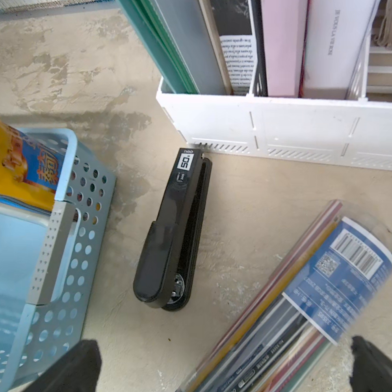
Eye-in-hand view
1. What's the depth to the black stapler near (173,236)?
[1] 11.5 centimeters
[2] 23.2 centimeters
[2] 23.2 centimeters
2. Could you tell me how long the black stapler near (173,236) is in the real world?
[1] 14.4 centimeters
[2] 25.5 centimeters
[3] 8.2 centimeters
[1] 14.4 centimeters
